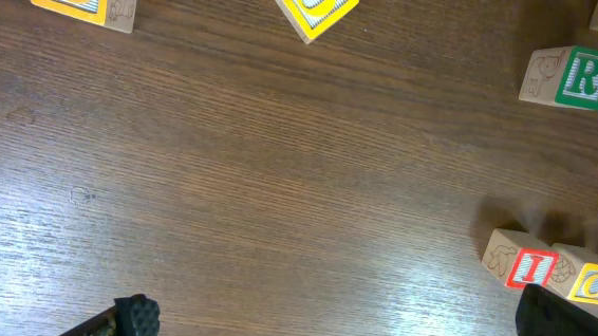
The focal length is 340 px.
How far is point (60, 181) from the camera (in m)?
0.203
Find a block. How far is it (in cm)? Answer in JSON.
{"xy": [572, 70], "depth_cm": 18.4}
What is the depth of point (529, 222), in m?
0.248
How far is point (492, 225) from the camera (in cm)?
24.6
